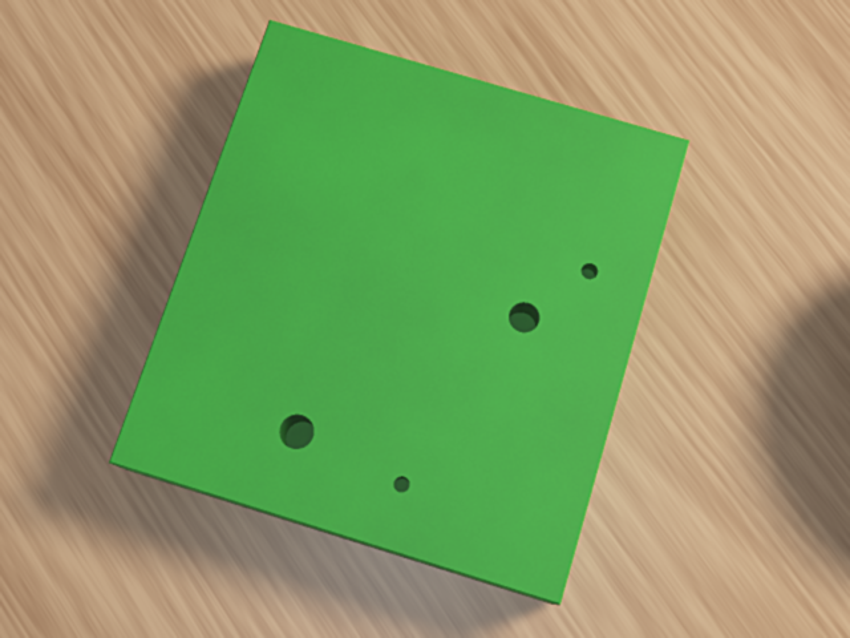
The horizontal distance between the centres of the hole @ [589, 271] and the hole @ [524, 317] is 2 centimetres.
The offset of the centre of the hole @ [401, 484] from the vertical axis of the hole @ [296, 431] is 3 centimetres.
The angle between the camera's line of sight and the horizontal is 78°.
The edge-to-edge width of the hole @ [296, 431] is 1 centimetre.
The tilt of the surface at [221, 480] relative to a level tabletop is 0°.
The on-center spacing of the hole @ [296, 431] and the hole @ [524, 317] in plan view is 7 centimetres.
